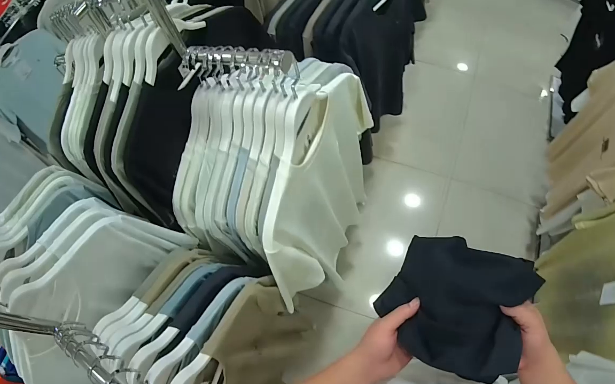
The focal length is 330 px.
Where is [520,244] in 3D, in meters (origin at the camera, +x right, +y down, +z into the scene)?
(0.955, 0.228, 1.250)

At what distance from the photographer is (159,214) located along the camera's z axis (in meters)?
0.611

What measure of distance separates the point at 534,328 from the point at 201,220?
58.4 centimetres

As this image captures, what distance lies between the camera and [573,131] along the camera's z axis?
81.8 cm

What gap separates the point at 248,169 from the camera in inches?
23.24

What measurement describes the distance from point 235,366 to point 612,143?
1.070 m

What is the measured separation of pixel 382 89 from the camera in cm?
111.3

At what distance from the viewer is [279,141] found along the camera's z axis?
56.3 centimetres

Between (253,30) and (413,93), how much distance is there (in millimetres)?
1286

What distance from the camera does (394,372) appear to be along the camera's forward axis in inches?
15.78

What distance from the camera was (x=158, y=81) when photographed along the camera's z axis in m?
0.524

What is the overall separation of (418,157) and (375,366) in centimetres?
131.6

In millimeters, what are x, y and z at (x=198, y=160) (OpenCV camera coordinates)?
(-219, -65, 629)

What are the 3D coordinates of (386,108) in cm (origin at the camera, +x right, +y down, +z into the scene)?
(30.4, -33.7, 125.3)

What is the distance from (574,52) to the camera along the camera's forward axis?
3.047 feet

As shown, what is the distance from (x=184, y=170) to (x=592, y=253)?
1012 mm

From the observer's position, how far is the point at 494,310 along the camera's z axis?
0.320 meters
